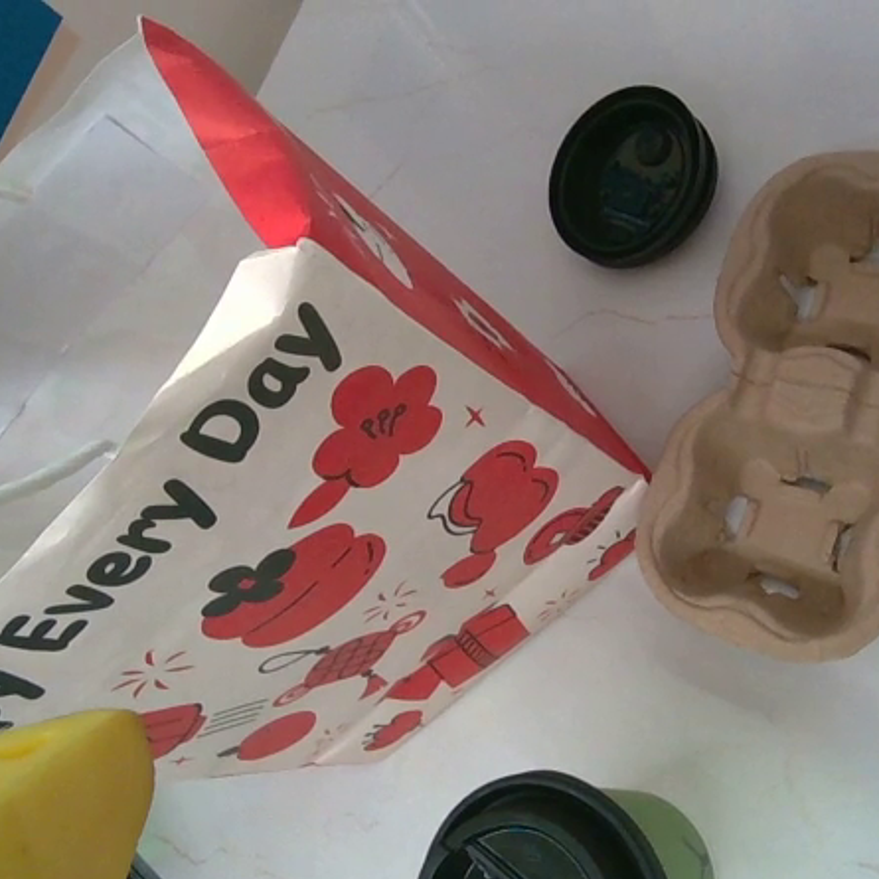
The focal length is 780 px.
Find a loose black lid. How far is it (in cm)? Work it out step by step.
Location: (631, 174)
Endpoints: (567, 245), (695, 116)
Apparent size = √((695 − 567)² + (245 − 116)²) = 182 px
True size ≈ 9.0 cm
Depth = focal length × true size / apparent size = 780 × 9.0 / 182 = 38.6 cm
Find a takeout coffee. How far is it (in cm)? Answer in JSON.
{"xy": [565, 876], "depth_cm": 23.2}
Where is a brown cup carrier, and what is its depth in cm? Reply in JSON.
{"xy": [822, 405], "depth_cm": 30.8}
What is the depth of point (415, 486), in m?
0.23
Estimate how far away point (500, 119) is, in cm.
51.1
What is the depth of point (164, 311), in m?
0.29
